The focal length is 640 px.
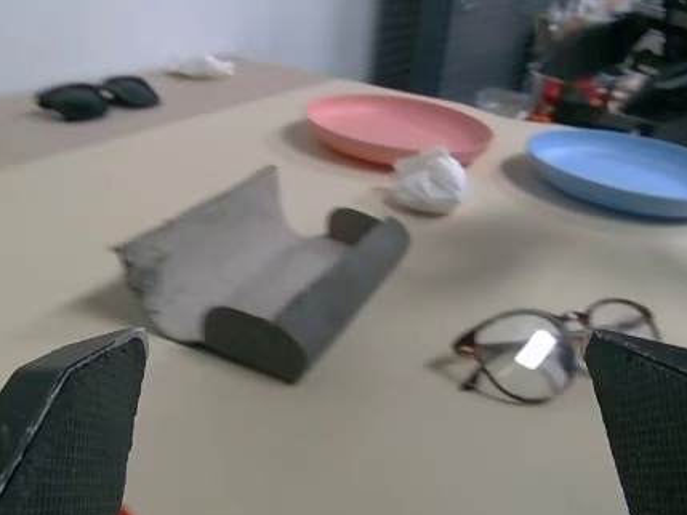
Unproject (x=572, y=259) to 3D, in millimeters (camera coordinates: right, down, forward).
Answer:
(160, 2, 452)

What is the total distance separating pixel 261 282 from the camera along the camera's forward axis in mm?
373

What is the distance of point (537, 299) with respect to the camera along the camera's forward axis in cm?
38.9

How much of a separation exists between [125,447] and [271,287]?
281 millimetres

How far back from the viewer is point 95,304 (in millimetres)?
328

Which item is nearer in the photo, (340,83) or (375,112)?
(375,112)

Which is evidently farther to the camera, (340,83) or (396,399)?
(340,83)

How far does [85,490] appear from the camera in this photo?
73 mm

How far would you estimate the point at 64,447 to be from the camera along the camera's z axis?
0.223 feet

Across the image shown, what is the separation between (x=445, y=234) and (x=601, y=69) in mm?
153

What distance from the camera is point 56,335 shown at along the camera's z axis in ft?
0.988

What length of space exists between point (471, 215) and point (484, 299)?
140 millimetres

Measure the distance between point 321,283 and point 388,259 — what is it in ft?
0.248

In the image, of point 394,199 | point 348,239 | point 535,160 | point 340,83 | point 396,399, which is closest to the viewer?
point 396,399

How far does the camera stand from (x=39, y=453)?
2.45 inches

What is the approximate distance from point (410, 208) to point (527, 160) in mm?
211

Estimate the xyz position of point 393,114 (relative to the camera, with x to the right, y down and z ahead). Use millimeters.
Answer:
(55, -160, 724)

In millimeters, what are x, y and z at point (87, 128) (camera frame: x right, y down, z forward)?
(-253, -127, 615)

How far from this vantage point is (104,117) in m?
0.654

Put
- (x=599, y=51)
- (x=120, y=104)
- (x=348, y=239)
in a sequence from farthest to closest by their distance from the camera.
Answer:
(x=120, y=104) → (x=348, y=239) → (x=599, y=51)

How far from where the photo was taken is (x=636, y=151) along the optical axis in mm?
674

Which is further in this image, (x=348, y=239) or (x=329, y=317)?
(x=348, y=239)

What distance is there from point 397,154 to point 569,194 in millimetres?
152
